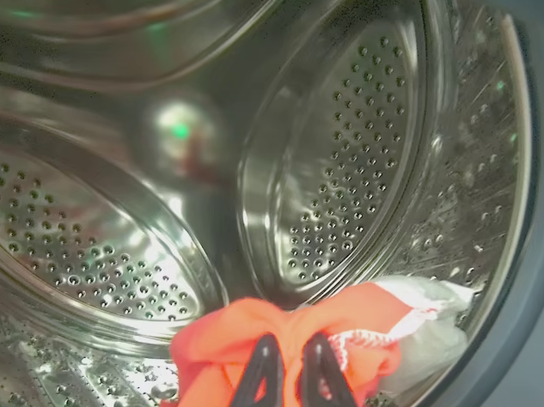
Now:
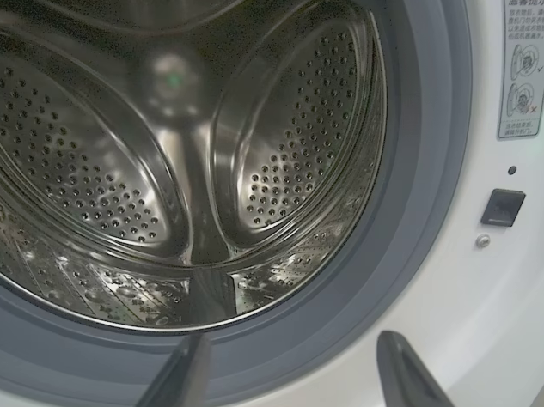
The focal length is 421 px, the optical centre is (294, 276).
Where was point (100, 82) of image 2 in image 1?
[96, 151]
